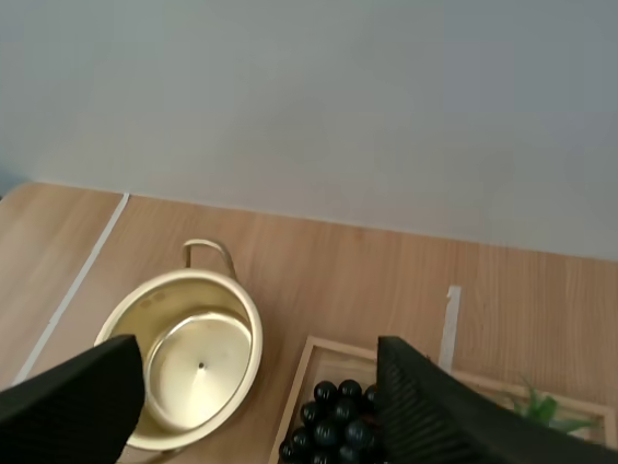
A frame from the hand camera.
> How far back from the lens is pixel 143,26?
Roughly 337 millimetres from the viewpoint.
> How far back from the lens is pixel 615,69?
Roughly 262 millimetres from the viewpoint.
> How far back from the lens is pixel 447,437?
Roughly 69 millimetres from the viewpoint.
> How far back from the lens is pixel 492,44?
Roughly 270 millimetres from the viewpoint.
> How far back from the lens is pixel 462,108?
Roughly 319 millimetres from the viewpoint.
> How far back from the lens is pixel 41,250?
Roughly 575 millimetres from the viewpoint.
